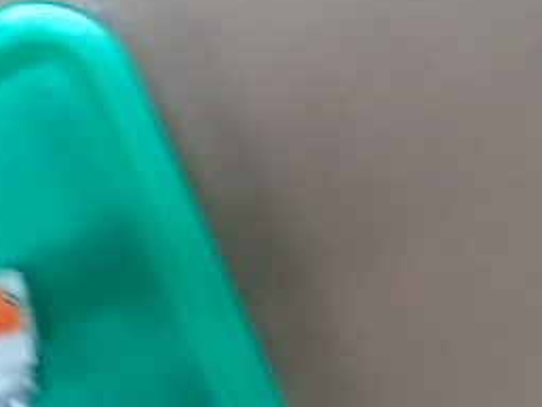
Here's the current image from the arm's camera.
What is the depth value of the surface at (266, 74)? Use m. Roughly 0.334 m.
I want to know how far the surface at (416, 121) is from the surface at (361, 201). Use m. I'd say 0.039 m.
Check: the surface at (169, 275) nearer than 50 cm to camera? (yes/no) Yes.
